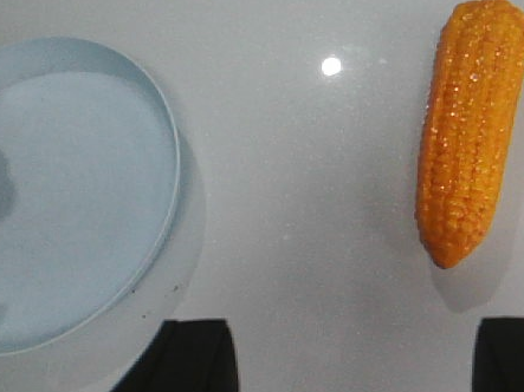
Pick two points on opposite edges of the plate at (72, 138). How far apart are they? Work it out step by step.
Physical size ~ 17.5 cm
Edge pixels: (72, 38), (72, 330)
Size in pixels = 330 - 38 = 292 px
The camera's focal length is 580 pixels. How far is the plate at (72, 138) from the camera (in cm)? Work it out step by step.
Distance from the camera = focal length * physical size / size in pixels = 580 * 17.5 / 292 = 34.8 cm
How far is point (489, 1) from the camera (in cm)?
29.1
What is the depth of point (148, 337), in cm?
30.6
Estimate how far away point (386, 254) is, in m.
0.301
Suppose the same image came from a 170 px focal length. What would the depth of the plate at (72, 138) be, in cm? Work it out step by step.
Distance from the camera = focal length * physical size / size in pixels = 170 * 17.5 / 292 = 10.2 cm
